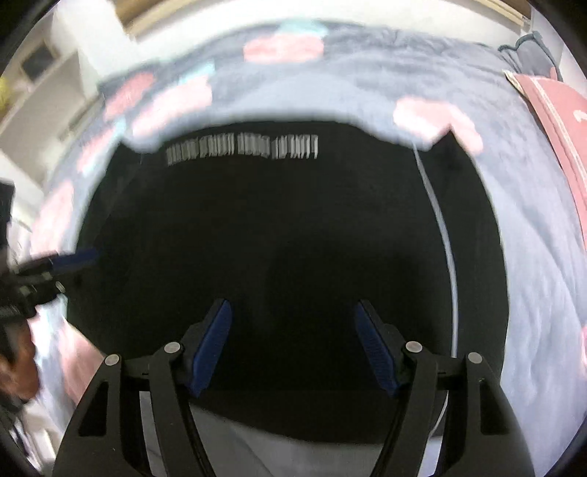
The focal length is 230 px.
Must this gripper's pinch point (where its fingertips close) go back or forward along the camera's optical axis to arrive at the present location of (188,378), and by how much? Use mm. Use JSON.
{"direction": "back", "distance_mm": 71}

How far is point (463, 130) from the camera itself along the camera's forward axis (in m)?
0.27

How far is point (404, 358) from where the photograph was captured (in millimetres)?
67

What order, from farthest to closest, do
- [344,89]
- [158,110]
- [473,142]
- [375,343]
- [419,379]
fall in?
1. [158,110]
2. [344,89]
3. [473,142]
4. [375,343]
5. [419,379]

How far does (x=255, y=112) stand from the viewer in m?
0.37

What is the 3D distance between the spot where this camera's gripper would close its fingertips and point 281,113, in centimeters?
34.4

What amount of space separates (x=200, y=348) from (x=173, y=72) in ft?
2.94

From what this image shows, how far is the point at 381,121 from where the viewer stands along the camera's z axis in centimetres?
30.0

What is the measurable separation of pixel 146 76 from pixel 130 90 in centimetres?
9.4

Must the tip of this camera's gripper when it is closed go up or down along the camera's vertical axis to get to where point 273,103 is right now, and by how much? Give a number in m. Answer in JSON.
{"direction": "up", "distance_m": 0.299}

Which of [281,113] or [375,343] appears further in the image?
[281,113]

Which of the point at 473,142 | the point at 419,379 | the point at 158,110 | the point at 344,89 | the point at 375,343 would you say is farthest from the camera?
the point at 158,110

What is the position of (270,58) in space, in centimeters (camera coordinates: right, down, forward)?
(-5.3, -47.5, 43.5)

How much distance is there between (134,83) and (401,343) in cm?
114.9

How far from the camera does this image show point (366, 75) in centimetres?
35.3

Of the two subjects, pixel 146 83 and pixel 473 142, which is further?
pixel 146 83

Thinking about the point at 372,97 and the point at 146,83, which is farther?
the point at 146,83

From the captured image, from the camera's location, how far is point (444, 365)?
0.06 meters

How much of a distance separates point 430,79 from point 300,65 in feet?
0.99

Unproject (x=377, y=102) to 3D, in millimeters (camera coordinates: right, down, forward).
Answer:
(152, -247, 318)

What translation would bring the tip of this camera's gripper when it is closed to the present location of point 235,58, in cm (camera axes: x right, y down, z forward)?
(-16.2, -57.1, 34.3)

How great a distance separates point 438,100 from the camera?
0.30 meters

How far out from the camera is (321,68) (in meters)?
0.38

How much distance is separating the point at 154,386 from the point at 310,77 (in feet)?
1.69

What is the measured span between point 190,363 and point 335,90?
44.8 centimetres

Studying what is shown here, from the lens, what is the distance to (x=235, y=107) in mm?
388

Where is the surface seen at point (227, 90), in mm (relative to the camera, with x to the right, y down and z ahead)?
(-147, -353, 420)
